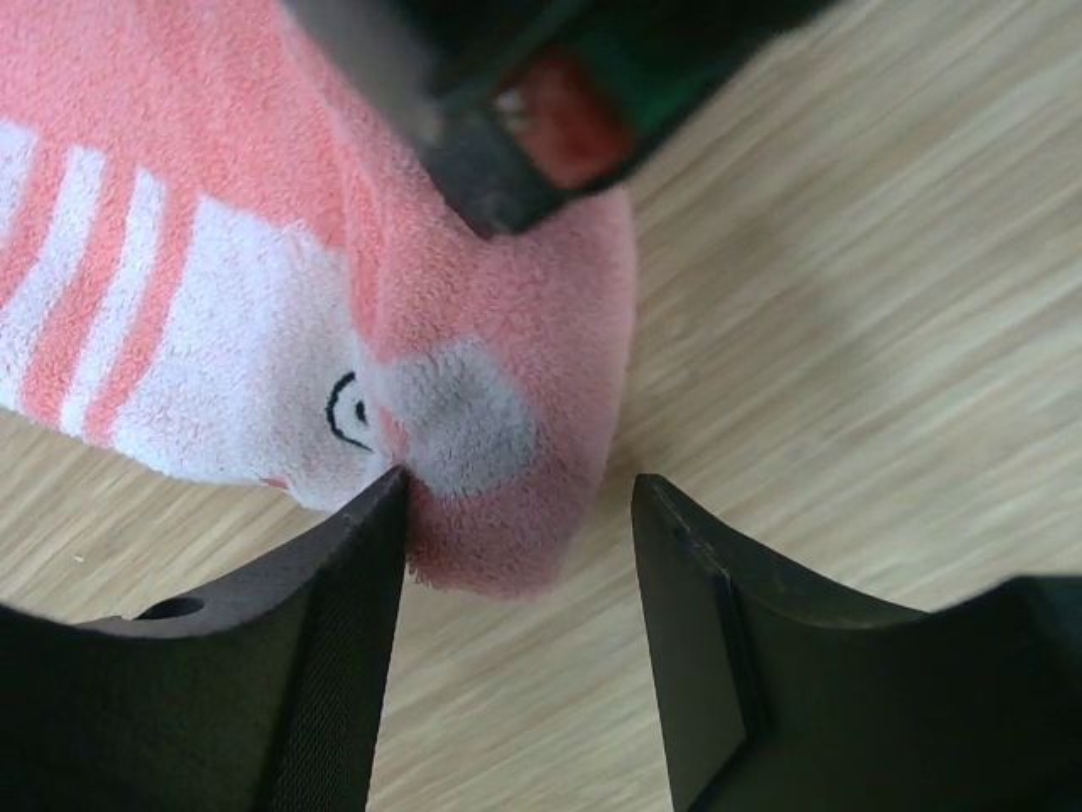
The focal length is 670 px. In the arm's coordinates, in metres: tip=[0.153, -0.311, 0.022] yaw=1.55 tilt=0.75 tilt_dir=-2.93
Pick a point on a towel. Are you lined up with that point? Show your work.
Towel: at (245, 296)
Spot straight below the gripper: (527, 491)
Gap right in the image ≈ -0.064 m
Gap up in the image ≈ 0.043 m
Image right, in the arm's axes = (cos(yaw), sin(yaw)) = (cos(1.55), sin(1.55)) = (0.021, 1.000)
Image up, in the arm's axes = (-sin(yaw), cos(yaw)) = (-1.000, 0.021)
Move = gap right × image right + gap up × image up = -0.064 × (0.021, 1.000) + 0.043 × (-1.000, 0.021) = (-0.044, -0.063) m
Goal = tip + move = (0.153, -0.311) + (-0.044, -0.063) = (0.109, -0.374) m
Distance to move = √((-0.044)² + (-0.063)²) = 0.077 m
Lined up (within 0.02 m)? 0.077 ≥ 0.02, so no
